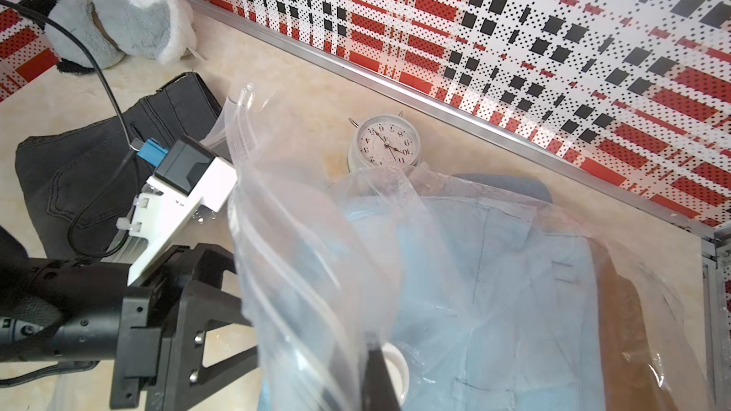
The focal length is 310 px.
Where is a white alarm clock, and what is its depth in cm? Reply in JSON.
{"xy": [386, 143], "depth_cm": 47.2}
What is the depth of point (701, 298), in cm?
44.2
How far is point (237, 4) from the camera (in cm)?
66.1
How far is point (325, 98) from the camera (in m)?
0.583
